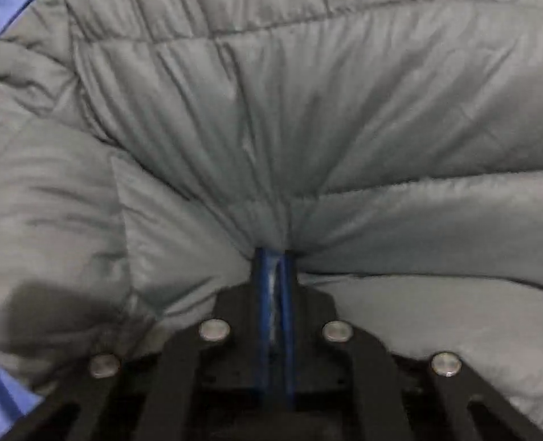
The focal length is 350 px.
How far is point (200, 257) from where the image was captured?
95 mm

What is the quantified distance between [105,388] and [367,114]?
0.086 meters

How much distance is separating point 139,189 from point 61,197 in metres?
0.022

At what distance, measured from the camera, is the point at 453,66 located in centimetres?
7.6

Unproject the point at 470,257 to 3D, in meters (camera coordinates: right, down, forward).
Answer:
(0.060, 0.012, 0.094)

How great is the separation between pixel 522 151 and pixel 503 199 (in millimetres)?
16

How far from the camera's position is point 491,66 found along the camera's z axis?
75 millimetres

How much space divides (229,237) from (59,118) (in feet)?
0.203

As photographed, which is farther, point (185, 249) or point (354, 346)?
point (185, 249)

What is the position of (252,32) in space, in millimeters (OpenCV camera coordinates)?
(-5, -47, 80)

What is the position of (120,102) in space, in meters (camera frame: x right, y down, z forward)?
(-0.042, -0.031, 0.086)

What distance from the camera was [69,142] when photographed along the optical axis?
3.31 inches

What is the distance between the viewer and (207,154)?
0.091m

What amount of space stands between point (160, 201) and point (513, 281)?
0.116m

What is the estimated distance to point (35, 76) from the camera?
0.266 ft

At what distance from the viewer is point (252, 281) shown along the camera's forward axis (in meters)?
0.096

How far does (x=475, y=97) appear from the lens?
0.077 meters

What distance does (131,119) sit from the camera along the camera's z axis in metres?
0.088

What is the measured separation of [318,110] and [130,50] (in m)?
0.054

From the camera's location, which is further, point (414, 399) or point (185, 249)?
point (185, 249)
